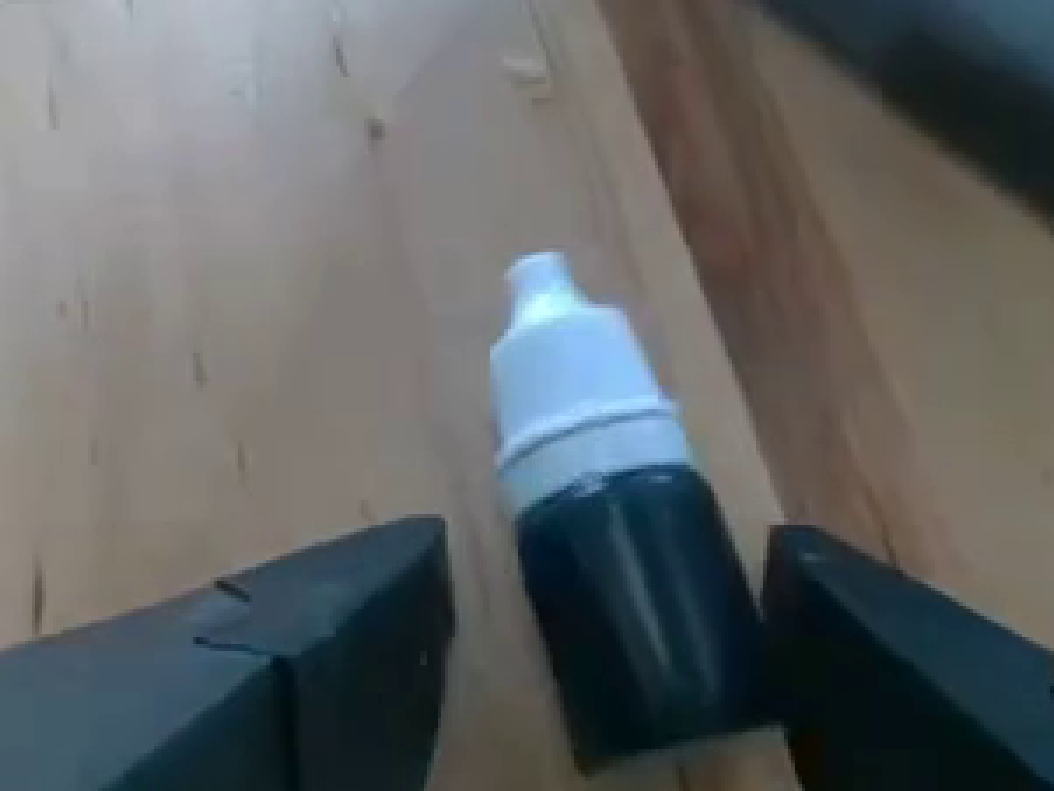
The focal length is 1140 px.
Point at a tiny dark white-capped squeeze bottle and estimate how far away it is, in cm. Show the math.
Position in the image: (635, 575)
Opposite edges: (516, 527), (698, 475)
Span in the image = sqrt((698 - 516)^2 + (527 - 475)^2) = 189 px
True span: about 1.7 cm
Distance from the camera = focal length * true span / span in the image = 1140 * 1.7 / 189 = 10.3 cm
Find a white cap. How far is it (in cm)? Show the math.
Position in the image: (586, 418)
Opposite edges: (496, 392), (641, 350)
Span in the image = sqrt((641 - 496)^2 + (392 - 350)^2) = 151 px
True span: about 1.4 cm
Distance from the camera = focal length * true span / span in the image = 1140 * 1.4 / 151 = 10.6 cm
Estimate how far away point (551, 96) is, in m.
0.134
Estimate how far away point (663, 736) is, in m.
0.094
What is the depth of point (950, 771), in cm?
7.0
